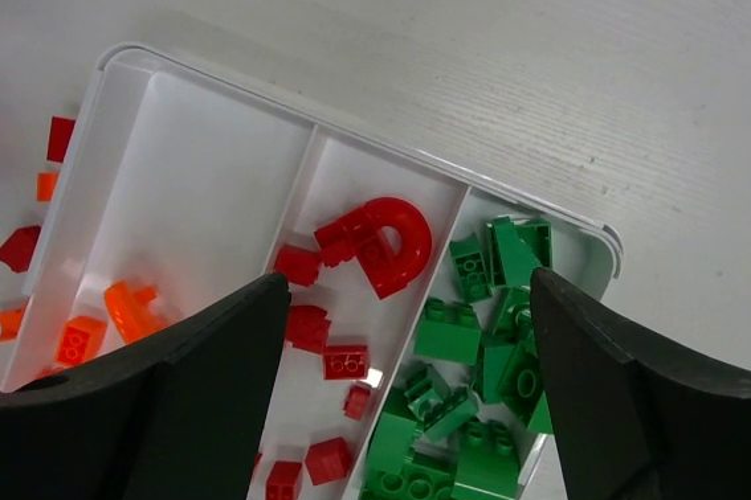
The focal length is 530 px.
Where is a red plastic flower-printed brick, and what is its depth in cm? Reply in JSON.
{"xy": [346, 361], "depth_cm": 28.6}
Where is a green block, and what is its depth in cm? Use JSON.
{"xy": [486, 467], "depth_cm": 26.1}
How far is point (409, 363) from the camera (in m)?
0.289
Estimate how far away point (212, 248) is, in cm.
28.9
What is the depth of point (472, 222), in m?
0.285
